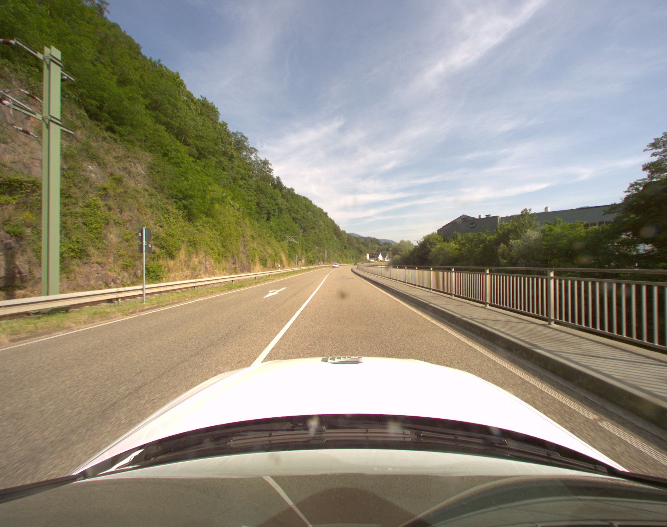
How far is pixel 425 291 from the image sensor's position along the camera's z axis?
1181 cm

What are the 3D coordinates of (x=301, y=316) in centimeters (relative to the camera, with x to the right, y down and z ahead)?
(-106, 153, 713)

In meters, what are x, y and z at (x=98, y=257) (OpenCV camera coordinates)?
(-14.54, -0.26, 15.15)

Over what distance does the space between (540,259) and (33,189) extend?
150 feet

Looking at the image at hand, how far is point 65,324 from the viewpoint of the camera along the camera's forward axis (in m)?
6.08

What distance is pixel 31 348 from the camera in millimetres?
4648

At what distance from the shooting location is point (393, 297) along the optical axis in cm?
1101

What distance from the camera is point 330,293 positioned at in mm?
12804

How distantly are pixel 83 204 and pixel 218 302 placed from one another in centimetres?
1291

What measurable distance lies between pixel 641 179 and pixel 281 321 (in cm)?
4162

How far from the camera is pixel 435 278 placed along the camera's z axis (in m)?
11.5

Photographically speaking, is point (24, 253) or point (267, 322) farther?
point (24, 253)

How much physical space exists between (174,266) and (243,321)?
1990cm

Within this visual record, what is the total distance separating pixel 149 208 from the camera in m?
21.4

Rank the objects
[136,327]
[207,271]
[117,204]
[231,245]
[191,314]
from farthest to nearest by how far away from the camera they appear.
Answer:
[231,245]
[207,271]
[117,204]
[191,314]
[136,327]

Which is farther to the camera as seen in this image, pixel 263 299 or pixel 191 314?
pixel 263 299

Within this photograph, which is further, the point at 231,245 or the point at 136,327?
the point at 231,245

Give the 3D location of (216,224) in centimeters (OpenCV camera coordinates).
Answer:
(-1600, -493, 3281)

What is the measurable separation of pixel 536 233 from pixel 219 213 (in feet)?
146

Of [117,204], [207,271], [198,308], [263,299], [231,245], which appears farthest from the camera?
[231,245]

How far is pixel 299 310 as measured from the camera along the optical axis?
8.14 meters

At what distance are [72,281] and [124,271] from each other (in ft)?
12.3

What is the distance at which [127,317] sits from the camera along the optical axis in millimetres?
7178
